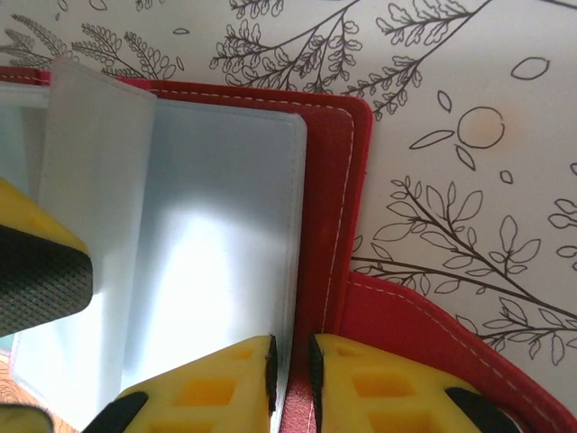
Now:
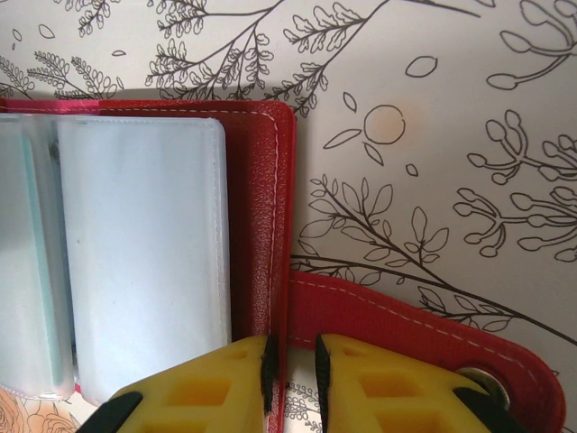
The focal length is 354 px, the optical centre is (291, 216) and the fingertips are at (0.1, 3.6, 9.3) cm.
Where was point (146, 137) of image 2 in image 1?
[220, 126]
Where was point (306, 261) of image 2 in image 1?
[377, 264]
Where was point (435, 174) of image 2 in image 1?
[532, 183]
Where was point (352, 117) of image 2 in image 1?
[445, 117]
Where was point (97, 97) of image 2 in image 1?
[152, 78]
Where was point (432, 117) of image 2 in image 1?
[535, 123]
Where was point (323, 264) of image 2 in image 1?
[396, 269]
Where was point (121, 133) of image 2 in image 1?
[192, 122]
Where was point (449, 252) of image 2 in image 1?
[538, 264]
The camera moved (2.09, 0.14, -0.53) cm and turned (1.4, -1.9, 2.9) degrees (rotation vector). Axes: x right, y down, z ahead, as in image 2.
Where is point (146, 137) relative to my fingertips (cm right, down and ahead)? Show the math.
In image 1: (220, 126)
Lens distortion: small
With the camera's turn undone = (220, 126) rotated by (-1.4, 1.9, -2.9) degrees = (228, 139)
Parallax in x = 228 - 146 = 82 px
Pixels from centre = 228 - 291 = -63 px
Depth = (focal length * move right - pixels from centre * move ahead) / parallax = (354 * 2.09 - (-63) * (-0.53)) / 82 = (739.86 - 33.39) / 82 = 706.47 / 82 = 8.6 cm
Right of the camera = (x - centre x) * depth / focal length = (146 - 291) * 8.6 / 354 = -3.5 cm
Down from the camera = (y - centre y) * depth / focal length = (137 - 216) * 8.6 / 354 = -1.9 cm
From the fingertips = (right, down, depth) - fingertips = (-3.5, -1.9, 8.6) - (0.1, 3.6, 9.3) = (-3.6, -5.5, -0.7) cm
Between the fingers? no
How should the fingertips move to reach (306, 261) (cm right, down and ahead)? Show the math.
In image 1: (377, 264)
Lens distortion: small
With the camera's turn undone = (377, 264) rotated by (-1.4, 1.9, -2.9) degrees = (392, 269)
Parallax in x = 392 - 306 = 86 px
Pixels from centre = 392 - 291 = 101 px
Depth = (focal length * move right - pixels from centre * move ahead) / parallax = (354 * 2.09 - 101 * (-0.53)) / 86 = (739.86 - (-53.53)) / 86 = 793.39 / 86 = 9.2 cm
Right of the camera = (x - centre x) * depth / focal length = (306 - 291) * 9.2 / 354 = 0.4 cm
Down from the camera = (y - centre y) * depth / focal length = (261 - 216) * 9.2 / 354 = 1.2 cm
From the fingertips = (right, down, depth) - fingertips = (0.4, 1.2, 9.2) - (0.1, 3.6, 9.3) = (0.3, -2.4, -0.1) cm
Between the fingers? no
